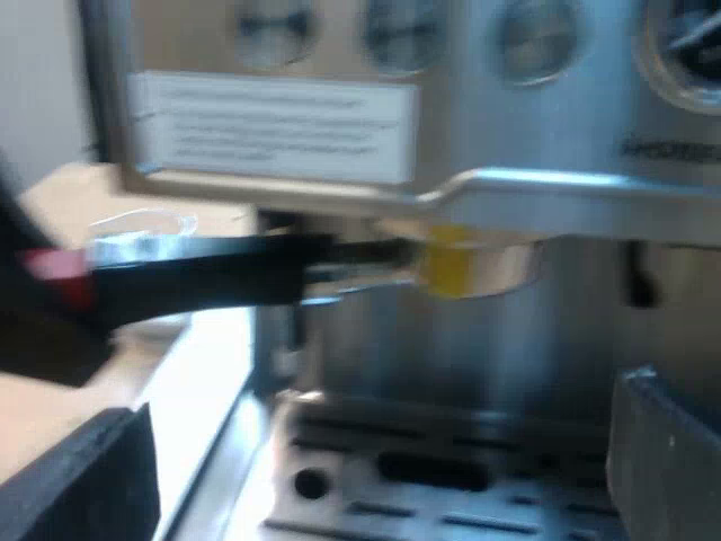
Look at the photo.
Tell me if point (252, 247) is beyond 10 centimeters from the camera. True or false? True.
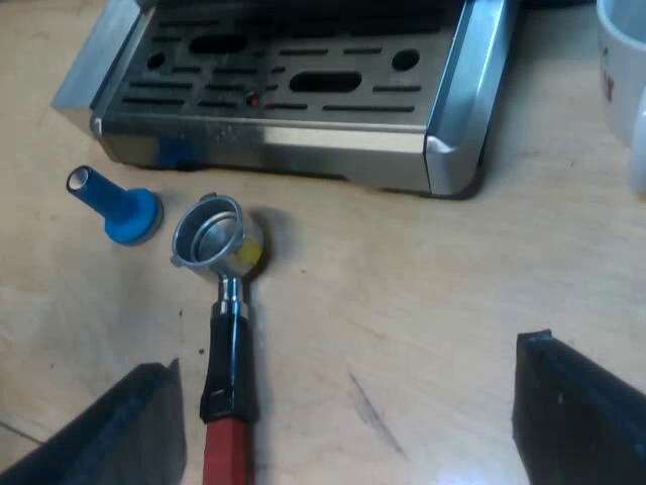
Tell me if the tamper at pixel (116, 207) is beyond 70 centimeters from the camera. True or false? False.
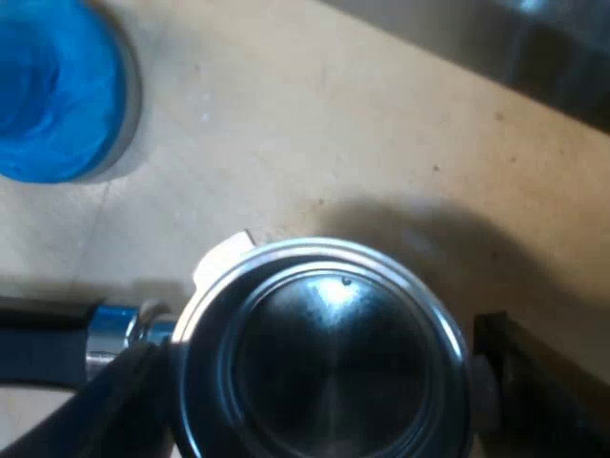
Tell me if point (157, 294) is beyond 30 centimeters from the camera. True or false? False.
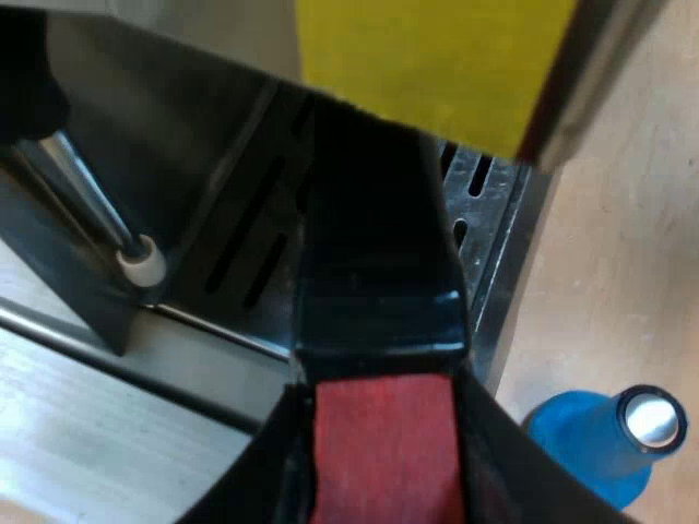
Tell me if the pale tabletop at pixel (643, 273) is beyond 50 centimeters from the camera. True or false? False.
